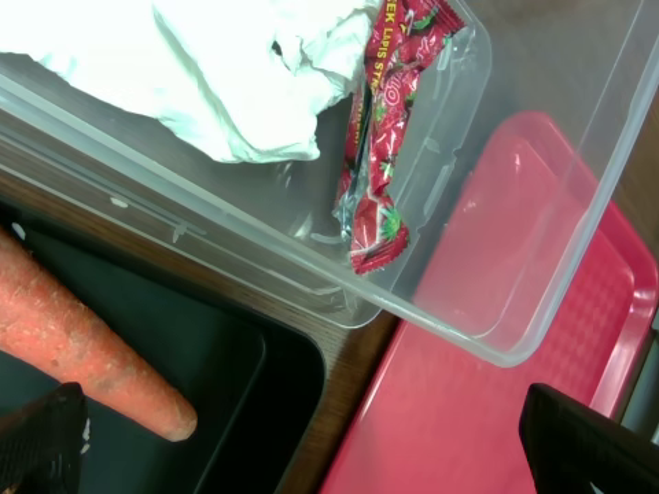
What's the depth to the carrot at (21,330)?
I'd say 0.135 m.

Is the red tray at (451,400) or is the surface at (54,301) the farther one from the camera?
The red tray at (451,400), it's more distant.

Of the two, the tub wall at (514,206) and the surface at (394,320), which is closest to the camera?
The surface at (394,320) is the nearer one.

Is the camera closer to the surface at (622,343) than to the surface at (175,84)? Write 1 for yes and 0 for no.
0

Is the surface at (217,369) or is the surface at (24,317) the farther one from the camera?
I think the surface at (217,369).

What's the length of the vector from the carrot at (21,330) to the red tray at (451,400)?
Around 0.261 m.

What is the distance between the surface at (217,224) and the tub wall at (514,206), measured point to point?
0.213 m or so.

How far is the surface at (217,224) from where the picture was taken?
Approximately 0.194 m.

